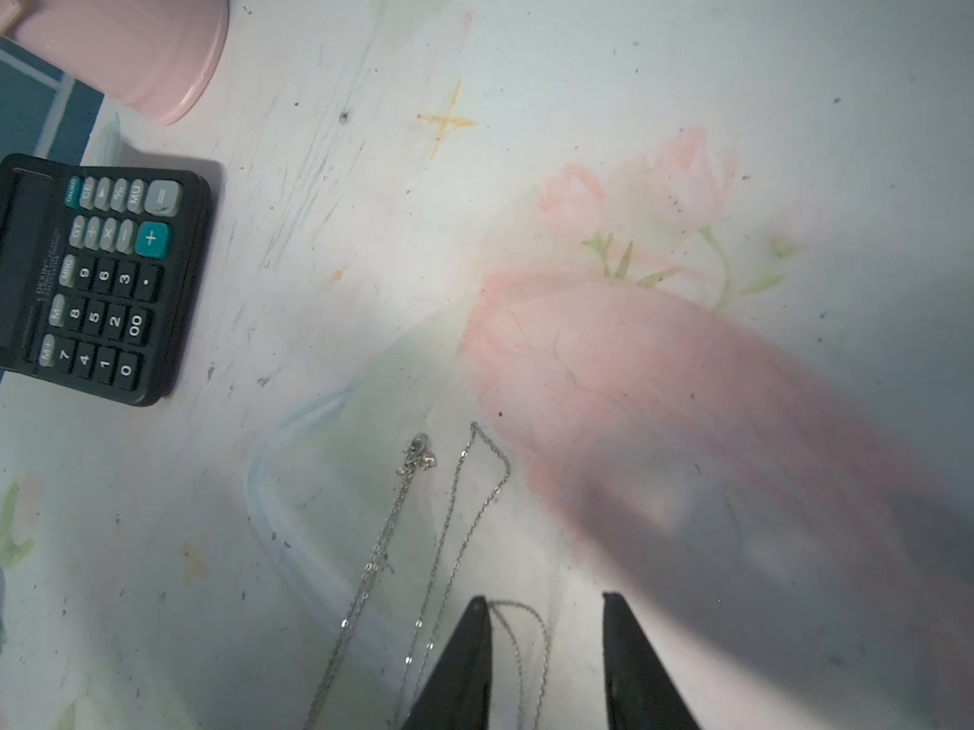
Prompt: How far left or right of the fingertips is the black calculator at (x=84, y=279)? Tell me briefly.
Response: 24.7cm left.

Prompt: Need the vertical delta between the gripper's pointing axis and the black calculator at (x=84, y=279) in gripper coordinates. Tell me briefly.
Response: Looks like 3.3cm up.

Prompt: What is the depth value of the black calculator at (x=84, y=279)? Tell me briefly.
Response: Depth: 22.3cm.

